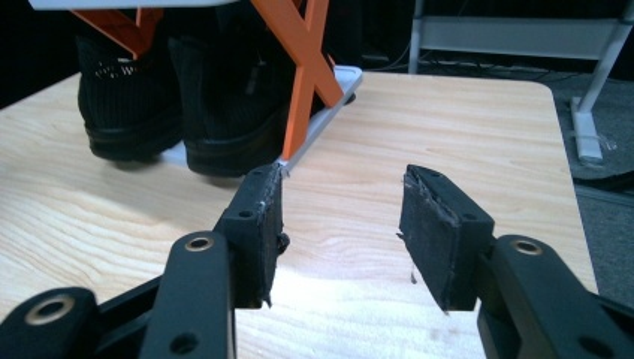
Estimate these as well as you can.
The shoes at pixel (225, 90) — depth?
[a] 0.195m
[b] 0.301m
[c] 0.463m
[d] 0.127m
[b] 0.301m
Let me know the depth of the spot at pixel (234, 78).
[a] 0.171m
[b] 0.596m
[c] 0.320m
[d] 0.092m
[c] 0.320m
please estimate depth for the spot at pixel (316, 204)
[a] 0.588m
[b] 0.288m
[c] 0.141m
[b] 0.288m
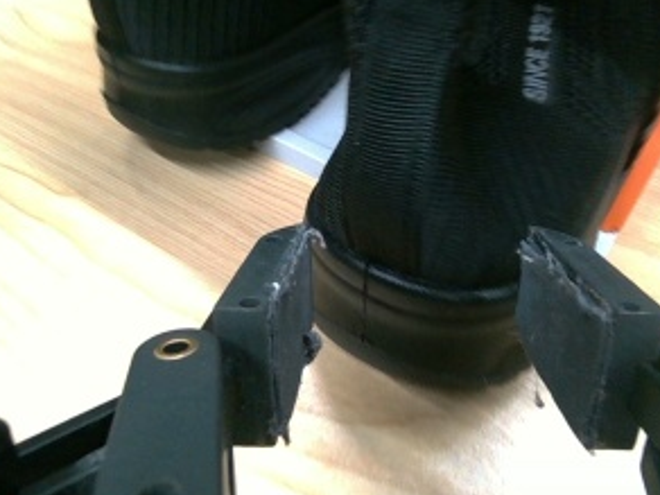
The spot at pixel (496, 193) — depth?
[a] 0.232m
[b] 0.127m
[b] 0.127m
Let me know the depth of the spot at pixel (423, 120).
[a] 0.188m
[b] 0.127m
[b] 0.127m
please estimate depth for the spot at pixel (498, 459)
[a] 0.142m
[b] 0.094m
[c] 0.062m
[a] 0.142m
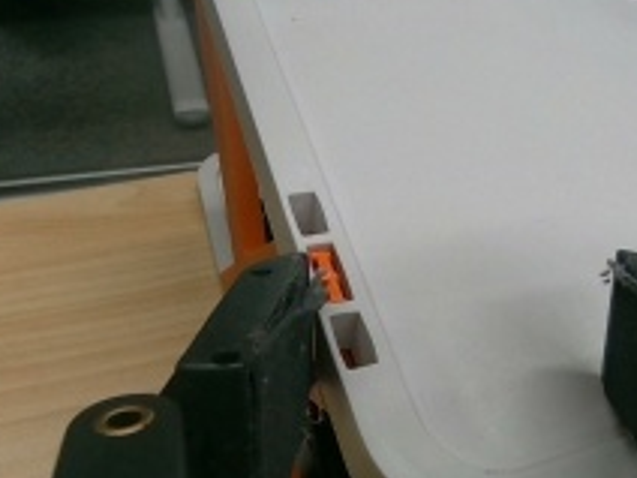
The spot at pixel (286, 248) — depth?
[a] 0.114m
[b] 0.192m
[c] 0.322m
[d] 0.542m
[a] 0.114m
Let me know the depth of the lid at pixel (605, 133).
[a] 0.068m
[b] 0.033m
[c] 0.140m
[c] 0.140m
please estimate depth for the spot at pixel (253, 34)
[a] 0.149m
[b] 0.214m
[a] 0.149m
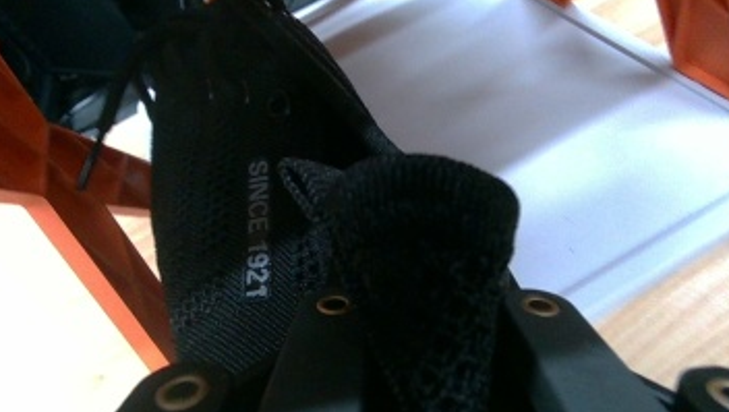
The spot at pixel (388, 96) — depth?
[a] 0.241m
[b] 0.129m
[a] 0.241m
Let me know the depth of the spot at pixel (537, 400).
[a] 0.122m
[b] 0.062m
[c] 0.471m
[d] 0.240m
[b] 0.062m
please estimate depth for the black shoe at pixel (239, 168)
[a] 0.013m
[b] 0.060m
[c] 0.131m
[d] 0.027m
[c] 0.131m
